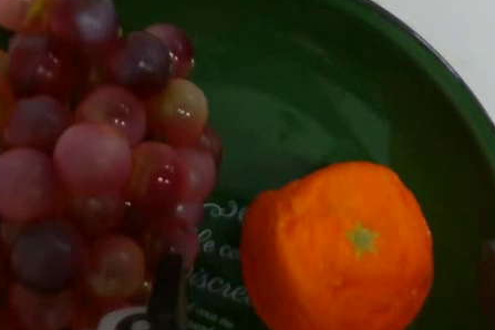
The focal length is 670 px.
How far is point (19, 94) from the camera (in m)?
0.206
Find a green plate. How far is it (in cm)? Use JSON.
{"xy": [313, 76], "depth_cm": 25.1}
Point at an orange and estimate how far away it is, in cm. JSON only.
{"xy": [338, 243], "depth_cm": 19.4}
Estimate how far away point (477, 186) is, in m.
0.230
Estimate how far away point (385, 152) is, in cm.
24.8
